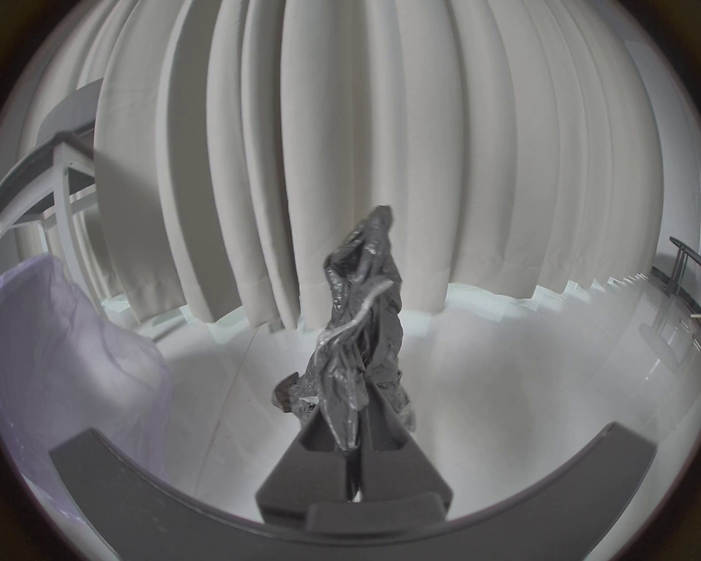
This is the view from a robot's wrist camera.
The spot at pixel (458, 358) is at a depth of 26.9 centimeters.
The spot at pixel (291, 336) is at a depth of 32.2 centimeters.
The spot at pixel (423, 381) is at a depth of 23.8 centimeters.
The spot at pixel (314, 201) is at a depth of 22.0 centimeters.
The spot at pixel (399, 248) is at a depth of 31.2 centimeters.
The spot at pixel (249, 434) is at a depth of 16.8 centimeters.
